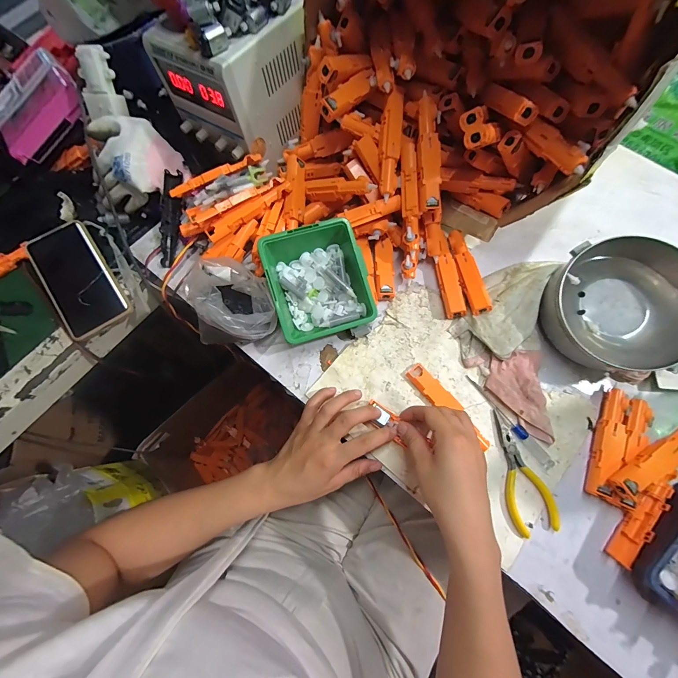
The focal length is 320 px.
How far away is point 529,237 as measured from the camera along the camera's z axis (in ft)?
1.432

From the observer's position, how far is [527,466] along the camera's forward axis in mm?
354

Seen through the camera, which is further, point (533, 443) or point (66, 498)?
point (66, 498)

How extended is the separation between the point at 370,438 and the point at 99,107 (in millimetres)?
517

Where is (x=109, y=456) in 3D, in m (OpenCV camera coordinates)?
(-0.663, 0.341, 0.917)

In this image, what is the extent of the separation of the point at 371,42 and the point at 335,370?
38.3cm

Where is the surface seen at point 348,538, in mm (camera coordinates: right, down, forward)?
(14, 286, 453)

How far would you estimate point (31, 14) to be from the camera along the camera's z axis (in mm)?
522

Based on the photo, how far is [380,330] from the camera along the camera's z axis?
0.398 m

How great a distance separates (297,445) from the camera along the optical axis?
1.122 ft

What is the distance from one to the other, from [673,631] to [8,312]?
85.0 cm

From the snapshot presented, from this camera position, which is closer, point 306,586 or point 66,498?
point 306,586

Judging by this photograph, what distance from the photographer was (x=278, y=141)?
1.341ft

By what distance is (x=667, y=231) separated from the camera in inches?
17.09

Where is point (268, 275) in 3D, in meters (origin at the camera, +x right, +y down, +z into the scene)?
(-0.079, -0.071, 0.354)

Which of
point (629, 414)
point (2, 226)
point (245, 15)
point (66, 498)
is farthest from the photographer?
point (66, 498)

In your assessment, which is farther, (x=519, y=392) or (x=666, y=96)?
(x=666, y=96)

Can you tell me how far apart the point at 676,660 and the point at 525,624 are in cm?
72.7

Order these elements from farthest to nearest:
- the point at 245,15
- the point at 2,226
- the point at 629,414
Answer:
the point at 2,226 > the point at 629,414 > the point at 245,15

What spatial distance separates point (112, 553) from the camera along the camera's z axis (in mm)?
308

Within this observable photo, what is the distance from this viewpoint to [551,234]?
43.6 centimetres

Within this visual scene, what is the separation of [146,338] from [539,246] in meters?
0.975

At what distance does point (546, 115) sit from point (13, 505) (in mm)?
961
